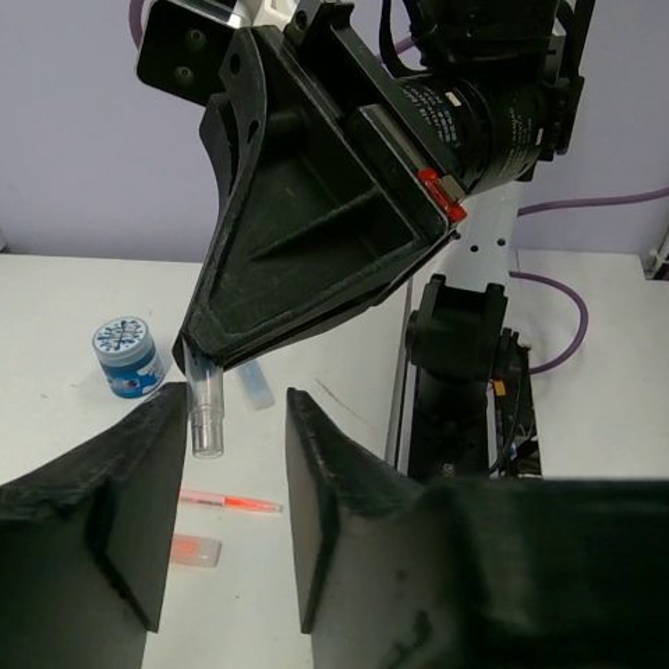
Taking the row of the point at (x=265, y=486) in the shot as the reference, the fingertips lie above it.
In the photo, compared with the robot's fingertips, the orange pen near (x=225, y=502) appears lower.
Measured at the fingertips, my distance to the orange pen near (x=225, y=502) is 38.2 cm.
